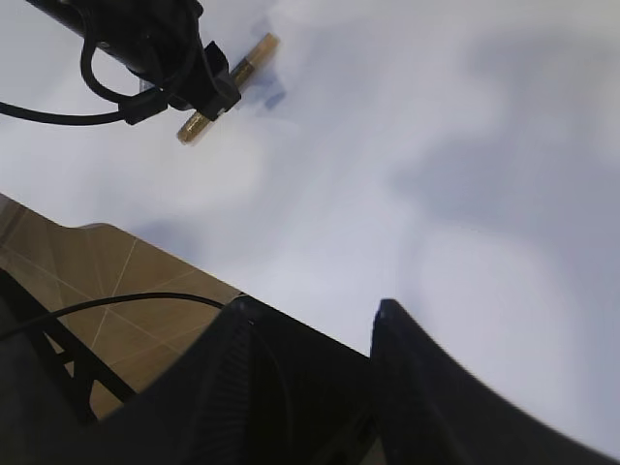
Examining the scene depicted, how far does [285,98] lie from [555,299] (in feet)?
0.899

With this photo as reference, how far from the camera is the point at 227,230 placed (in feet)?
1.433

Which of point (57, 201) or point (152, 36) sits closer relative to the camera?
point (152, 36)

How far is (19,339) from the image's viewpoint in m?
0.530

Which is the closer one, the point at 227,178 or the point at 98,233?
the point at 227,178

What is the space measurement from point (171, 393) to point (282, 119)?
37.1cm

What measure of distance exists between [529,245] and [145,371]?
128.9 cm

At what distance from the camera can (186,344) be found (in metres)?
1.349

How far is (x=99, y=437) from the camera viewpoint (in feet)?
0.215

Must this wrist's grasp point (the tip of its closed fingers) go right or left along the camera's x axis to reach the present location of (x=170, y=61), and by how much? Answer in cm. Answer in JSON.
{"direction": "left", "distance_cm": 8.8}

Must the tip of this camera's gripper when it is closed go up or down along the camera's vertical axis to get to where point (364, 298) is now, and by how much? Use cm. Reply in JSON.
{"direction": "down", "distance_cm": 4.4}

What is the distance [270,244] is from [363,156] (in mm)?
112

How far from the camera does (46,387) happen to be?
20.78 inches

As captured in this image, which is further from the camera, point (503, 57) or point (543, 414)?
point (503, 57)

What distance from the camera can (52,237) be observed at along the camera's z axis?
5.034 ft

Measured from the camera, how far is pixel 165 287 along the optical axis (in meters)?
1.372

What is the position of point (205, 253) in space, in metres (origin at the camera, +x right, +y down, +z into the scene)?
(-0.099, 0.036, 0.441)

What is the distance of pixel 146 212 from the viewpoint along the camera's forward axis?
466 millimetres

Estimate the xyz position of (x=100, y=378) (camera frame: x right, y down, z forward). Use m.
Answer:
(-0.251, 0.194, 0.567)

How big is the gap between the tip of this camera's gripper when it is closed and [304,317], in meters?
0.290

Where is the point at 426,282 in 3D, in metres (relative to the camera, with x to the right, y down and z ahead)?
(0.090, 0.053, 0.375)

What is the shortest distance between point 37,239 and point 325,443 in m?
1.277

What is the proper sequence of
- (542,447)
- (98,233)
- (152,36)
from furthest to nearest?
(98,233)
(152,36)
(542,447)

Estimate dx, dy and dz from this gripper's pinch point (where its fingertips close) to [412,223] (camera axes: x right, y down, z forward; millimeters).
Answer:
(82, -18, 262)

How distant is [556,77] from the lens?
0.360m

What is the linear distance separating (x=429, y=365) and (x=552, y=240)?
1.002 feet

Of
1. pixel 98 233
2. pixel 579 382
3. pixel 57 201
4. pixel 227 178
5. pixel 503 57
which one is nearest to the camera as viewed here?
pixel 579 382
